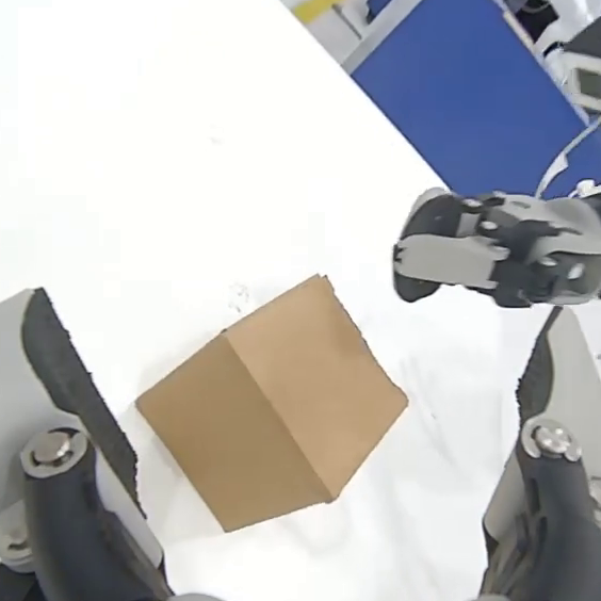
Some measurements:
Prompt: Can you estimate how wide the carton located at (x=274, y=415) actually is?
Response: 10.7 cm

Prompt: Tell me the distance between the camera and the carton located at (x=274, y=415).
Response: 20.5 cm

